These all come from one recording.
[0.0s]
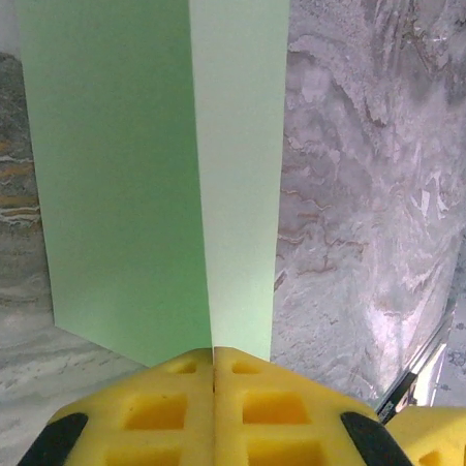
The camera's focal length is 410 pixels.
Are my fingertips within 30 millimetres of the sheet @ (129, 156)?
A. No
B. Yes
A
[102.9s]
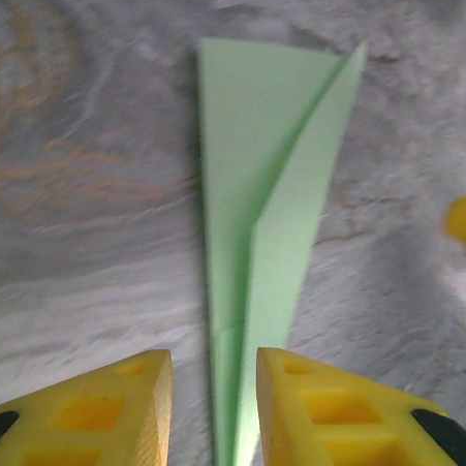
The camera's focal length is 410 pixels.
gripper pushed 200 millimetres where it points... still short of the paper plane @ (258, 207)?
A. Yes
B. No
B
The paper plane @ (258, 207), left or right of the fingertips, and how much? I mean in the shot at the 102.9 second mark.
right by 18 millimetres
